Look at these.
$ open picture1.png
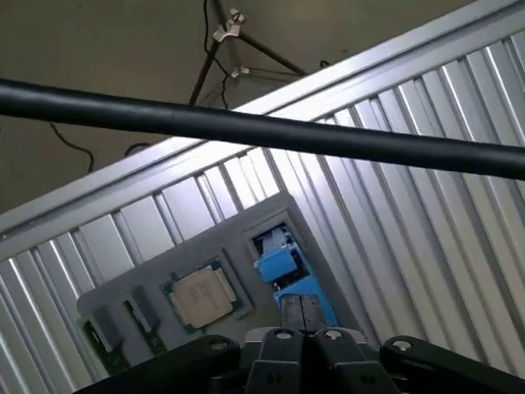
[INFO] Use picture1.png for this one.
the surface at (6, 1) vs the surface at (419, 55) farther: surface at (6, 1)
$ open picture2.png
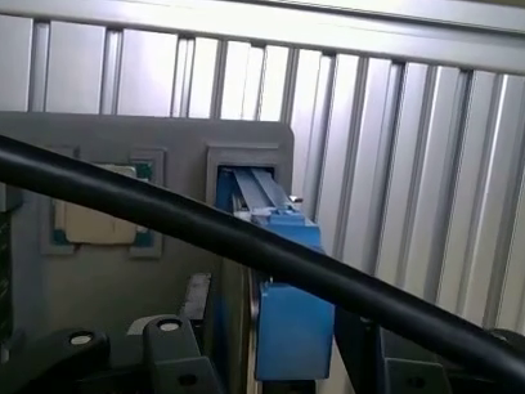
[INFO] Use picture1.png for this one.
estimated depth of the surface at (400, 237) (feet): 1.1
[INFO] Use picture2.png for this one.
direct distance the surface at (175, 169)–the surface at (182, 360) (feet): 0.6
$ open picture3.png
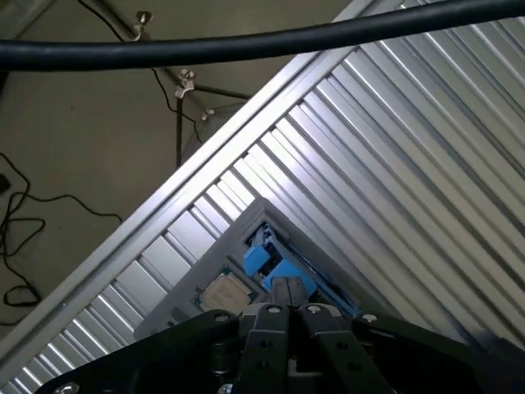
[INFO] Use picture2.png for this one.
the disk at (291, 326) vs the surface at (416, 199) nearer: disk at (291, 326)
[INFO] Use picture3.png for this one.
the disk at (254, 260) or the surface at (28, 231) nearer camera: disk at (254, 260)
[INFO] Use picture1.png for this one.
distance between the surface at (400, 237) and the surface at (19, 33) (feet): 4.4
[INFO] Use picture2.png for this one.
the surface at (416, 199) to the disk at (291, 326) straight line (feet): 0.6
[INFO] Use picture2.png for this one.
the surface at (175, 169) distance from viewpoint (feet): 0.9
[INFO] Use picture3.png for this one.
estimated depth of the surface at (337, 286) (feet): 1.0
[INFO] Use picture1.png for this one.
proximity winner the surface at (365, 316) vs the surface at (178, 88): surface at (365, 316)
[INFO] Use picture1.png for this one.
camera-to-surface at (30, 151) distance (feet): 4.0
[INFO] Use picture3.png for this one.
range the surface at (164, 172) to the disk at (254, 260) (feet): 3.6
